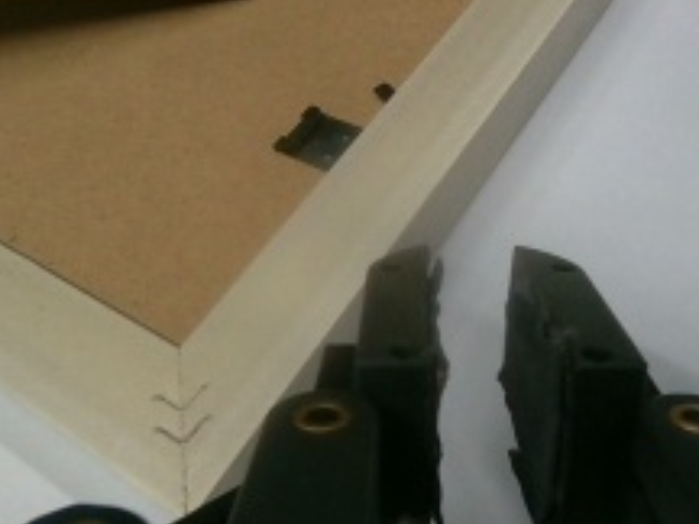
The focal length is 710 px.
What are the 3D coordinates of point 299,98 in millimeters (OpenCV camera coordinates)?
(-11, -39, 169)

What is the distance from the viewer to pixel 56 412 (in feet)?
0.390

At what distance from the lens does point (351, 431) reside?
0.068 metres

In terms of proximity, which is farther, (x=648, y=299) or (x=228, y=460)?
(x=648, y=299)

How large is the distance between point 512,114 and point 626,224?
35mm

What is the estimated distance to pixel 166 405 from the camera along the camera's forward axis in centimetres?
11.2

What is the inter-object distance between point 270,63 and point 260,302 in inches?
3.47

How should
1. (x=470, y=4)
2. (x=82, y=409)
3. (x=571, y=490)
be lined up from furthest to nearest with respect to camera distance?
(x=470, y=4) > (x=82, y=409) > (x=571, y=490)

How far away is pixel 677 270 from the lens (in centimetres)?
13.9

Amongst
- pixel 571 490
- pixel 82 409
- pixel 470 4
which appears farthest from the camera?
pixel 470 4

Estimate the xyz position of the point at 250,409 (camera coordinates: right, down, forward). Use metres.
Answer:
(-0.013, 0.020, 0.097)

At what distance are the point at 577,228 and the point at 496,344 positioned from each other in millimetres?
34

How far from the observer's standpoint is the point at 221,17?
0.633 feet

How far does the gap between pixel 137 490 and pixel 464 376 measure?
6.4 centimetres

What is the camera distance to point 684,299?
0.135m

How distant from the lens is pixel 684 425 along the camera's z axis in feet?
0.219

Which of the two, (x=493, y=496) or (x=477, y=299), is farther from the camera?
(x=477, y=299)

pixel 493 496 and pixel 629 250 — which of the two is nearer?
pixel 493 496

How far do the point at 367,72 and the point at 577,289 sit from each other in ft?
0.327

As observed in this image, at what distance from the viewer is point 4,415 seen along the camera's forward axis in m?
0.144

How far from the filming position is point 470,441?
127 millimetres

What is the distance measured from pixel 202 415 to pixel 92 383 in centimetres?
3.0

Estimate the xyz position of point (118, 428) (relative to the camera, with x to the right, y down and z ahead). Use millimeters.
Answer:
(-36, 26, 113)
